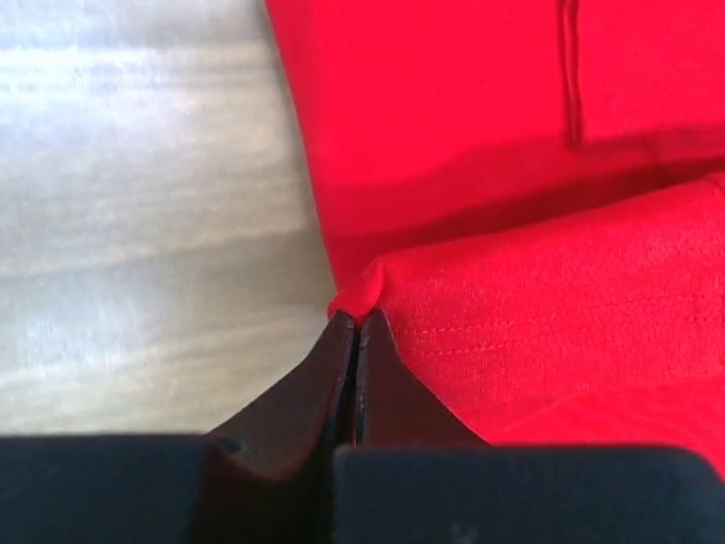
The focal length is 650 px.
Of the point at (607, 275) and the point at (293, 393), which one is farther from the camera?
The point at (607, 275)

Would you say the point at (705, 65) lies more than 300 mm from where the camera is? True or false?
False

Compute the depth of the point at (519, 19) in camera coordinates. Use mm.
173 mm

how far is the point at (519, 19) from the point at (602, 291) in real life
Use mm.
77 mm

I'd like the distance from the camera to the point at (75, 410). Use mm.
193 mm

what is distance between the point at (293, 393) and the point at (463, 262)
Use mm.
64 mm

distance from camera to the point at (602, 291)? Use mm.
154 mm

Let me know the depth of the point at (463, 262). Use mm.
147 mm

